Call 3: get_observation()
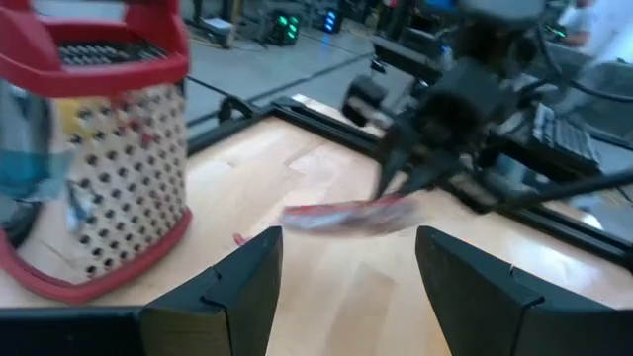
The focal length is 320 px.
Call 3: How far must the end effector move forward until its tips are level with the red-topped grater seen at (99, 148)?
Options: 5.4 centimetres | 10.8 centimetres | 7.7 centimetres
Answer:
10.8 centimetres
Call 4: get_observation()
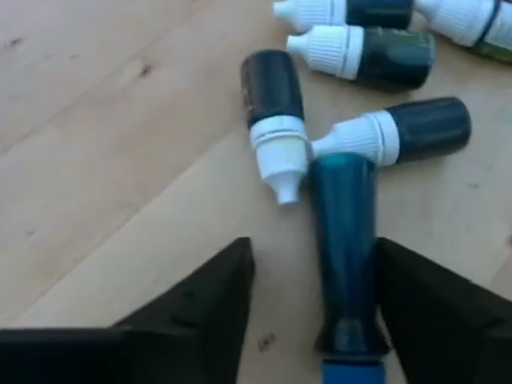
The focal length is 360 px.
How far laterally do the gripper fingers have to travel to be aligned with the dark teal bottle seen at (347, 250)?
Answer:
Right by 0.9 centimetres
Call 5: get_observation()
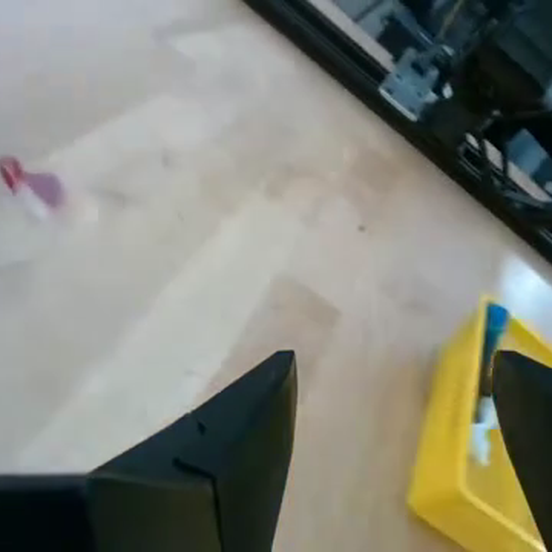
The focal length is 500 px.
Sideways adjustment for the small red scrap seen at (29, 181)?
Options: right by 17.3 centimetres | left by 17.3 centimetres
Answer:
left by 17.3 centimetres
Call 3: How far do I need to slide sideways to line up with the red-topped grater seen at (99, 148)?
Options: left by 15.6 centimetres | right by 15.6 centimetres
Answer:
left by 15.6 centimetres
